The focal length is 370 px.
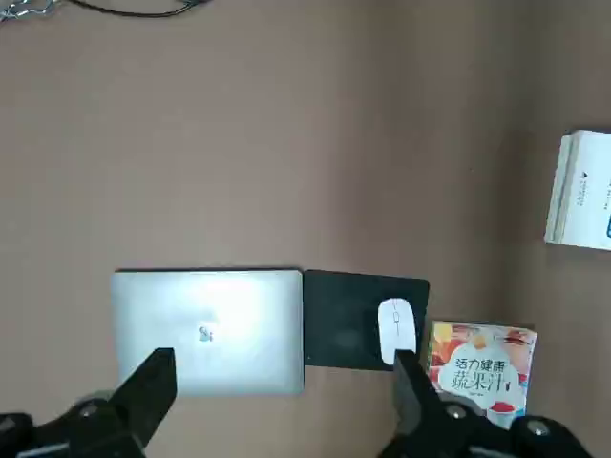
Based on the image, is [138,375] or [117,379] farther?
[117,379]

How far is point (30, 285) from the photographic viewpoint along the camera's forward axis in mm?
592

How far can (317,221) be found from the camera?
591 mm

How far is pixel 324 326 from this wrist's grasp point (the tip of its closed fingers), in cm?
46.9

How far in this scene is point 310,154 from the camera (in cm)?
57.7

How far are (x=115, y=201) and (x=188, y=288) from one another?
178 millimetres

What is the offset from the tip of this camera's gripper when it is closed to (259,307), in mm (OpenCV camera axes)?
(-69, 67, 439)

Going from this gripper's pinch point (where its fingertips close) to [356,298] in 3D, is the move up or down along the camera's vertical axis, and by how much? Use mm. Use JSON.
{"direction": "down", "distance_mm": 54}

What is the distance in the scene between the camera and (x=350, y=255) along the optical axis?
0.600m

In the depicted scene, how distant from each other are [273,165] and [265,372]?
1.108ft

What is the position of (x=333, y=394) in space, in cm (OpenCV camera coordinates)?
(4.5, 27.4, 63.1)

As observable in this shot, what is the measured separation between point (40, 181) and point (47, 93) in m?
0.133

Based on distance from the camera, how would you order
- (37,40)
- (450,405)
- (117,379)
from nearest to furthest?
(450,405)
(37,40)
(117,379)

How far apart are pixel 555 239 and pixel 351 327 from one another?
349 millimetres

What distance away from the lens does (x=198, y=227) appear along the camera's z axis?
1.926ft

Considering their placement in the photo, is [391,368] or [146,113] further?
[391,368]

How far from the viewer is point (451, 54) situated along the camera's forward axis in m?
0.563

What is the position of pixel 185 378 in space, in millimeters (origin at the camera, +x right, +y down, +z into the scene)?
(-201, 238, 609)

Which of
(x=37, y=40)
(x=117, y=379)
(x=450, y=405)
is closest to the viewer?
(x=450, y=405)

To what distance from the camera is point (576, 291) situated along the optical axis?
0.619 meters

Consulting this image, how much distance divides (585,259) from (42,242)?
886mm

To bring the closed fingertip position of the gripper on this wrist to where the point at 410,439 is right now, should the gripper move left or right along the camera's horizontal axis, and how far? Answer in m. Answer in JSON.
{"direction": "right", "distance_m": 0.031}

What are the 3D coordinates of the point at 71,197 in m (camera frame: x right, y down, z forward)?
(-0.370, -0.057, 0.576)

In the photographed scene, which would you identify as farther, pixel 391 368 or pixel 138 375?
pixel 391 368

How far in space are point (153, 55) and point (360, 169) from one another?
0.357m

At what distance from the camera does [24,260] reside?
1.923 feet

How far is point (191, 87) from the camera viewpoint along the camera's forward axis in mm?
559
